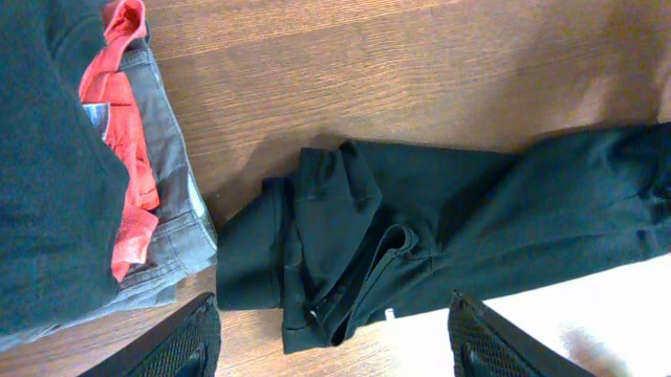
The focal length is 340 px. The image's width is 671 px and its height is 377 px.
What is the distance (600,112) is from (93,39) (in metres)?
0.586

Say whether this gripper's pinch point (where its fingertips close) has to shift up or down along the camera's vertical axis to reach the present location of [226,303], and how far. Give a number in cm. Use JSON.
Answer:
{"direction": "down", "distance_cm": 8.1}

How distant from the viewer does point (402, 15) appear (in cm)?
39.6

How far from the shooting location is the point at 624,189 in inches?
17.69

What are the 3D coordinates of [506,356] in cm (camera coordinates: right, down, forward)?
(3.3, 3.2, 6.5)

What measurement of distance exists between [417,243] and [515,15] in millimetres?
314

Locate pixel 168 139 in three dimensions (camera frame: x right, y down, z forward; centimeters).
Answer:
(-15.9, -4.7, 31.9)

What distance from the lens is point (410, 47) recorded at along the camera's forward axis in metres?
0.399

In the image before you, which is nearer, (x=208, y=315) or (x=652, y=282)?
(x=208, y=315)

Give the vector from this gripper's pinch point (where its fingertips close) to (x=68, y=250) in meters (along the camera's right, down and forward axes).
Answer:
(-0.189, 0.010, 0.143)

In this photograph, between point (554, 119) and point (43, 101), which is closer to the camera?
point (43, 101)

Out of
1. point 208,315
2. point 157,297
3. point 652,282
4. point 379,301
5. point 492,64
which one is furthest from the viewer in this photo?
point 652,282

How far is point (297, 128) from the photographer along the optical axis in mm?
376

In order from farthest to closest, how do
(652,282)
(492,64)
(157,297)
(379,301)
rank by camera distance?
(652,282), (492,64), (379,301), (157,297)

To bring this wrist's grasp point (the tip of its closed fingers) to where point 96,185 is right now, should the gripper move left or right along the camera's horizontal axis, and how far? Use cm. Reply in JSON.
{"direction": "left", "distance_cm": 18.0}

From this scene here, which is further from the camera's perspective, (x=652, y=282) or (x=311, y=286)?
(x=652, y=282)

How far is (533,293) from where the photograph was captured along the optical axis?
0.444 metres

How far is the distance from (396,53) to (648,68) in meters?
0.371

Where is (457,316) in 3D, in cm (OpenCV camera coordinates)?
(3.2, 3.4, 9.0)

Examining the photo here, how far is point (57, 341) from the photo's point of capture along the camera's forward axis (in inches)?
13.22

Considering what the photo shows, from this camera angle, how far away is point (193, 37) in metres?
0.351

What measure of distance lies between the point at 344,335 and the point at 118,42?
35.3 cm

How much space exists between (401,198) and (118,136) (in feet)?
0.936

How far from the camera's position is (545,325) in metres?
0.450

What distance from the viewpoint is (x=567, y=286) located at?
455 millimetres

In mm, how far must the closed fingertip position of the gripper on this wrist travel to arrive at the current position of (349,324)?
291

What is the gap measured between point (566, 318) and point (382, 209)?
0.310 meters
